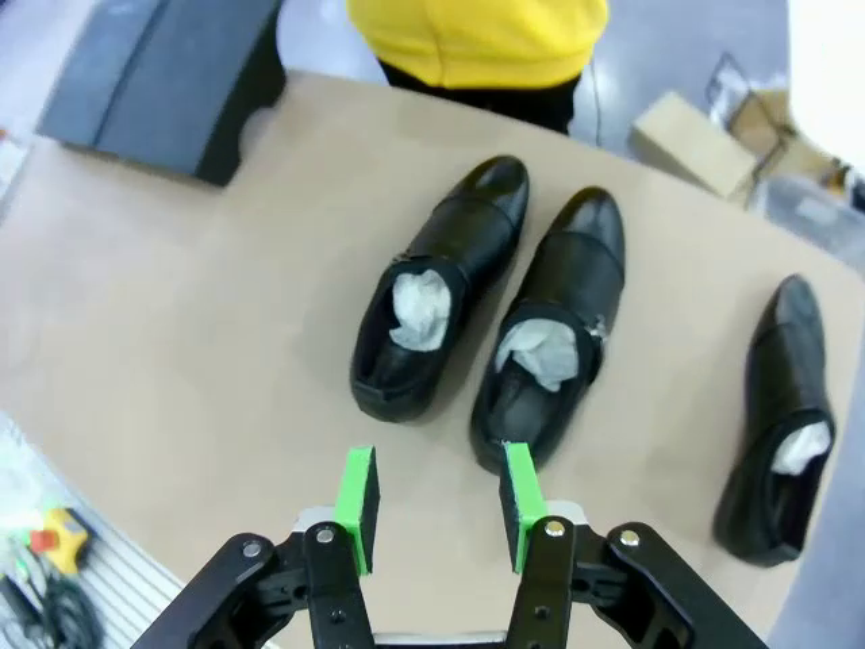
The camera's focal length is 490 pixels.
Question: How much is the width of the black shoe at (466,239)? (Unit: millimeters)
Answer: roughly 73 millimeters

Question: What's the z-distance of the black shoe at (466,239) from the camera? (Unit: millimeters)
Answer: That's 397 millimeters.

